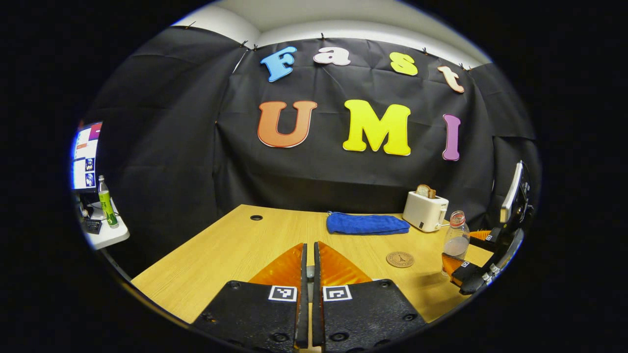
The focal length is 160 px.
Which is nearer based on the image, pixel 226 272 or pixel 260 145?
pixel 226 272

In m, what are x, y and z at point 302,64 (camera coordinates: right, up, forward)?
(-0.061, 0.787, 0.708)

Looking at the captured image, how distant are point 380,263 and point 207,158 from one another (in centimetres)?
88.9

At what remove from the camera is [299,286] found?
6.8cm

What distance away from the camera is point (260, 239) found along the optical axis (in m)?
0.445

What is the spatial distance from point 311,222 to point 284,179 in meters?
0.264

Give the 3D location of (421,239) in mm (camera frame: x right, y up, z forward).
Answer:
(428, -267, 468)

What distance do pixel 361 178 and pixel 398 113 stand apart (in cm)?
43.0

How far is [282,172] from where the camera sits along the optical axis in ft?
2.356

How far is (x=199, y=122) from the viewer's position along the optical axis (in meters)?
0.586

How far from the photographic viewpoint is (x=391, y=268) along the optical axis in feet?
1.058

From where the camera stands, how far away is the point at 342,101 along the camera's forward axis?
687 mm

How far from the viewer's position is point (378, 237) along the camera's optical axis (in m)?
0.515

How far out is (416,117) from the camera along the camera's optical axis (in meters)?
0.632

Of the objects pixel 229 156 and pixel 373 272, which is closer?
pixel 373 272

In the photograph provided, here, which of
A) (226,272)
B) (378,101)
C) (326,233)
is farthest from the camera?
(378,101)

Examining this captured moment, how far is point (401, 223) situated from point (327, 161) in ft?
1.484

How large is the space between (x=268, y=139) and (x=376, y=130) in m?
0.526

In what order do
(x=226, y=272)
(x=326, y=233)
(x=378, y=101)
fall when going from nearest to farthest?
(x=226, y=272), (x=326, y=233), (x=378, y=101)

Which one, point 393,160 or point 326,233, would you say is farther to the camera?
point 393,160

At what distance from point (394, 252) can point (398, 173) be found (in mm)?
433

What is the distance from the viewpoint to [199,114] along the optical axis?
57.5cm

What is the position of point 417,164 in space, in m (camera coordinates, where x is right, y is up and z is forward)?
(0.522, 0.085, 0.656)
